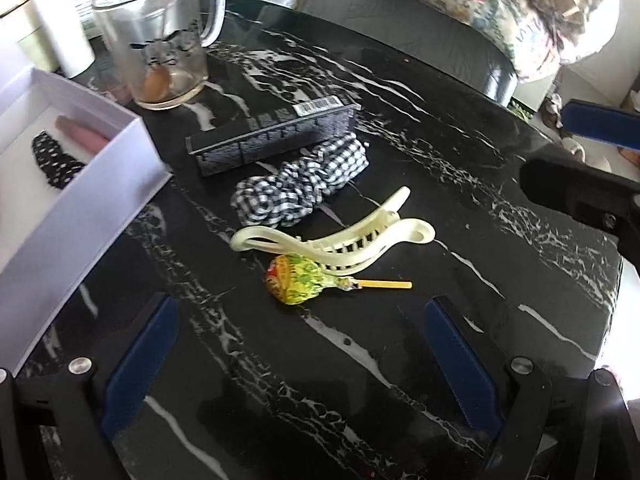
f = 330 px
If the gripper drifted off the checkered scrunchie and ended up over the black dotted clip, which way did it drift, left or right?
left
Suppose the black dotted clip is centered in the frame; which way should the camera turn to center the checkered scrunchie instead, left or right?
right
